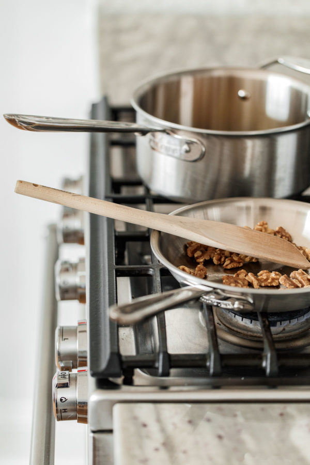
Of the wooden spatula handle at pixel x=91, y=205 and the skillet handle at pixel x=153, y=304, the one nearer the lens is the skillet handle.
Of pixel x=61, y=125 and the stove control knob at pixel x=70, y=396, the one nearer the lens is the stove control knob at pixel x=70, y=396.
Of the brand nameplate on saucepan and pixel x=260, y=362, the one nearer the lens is pixel x=260, y=362.
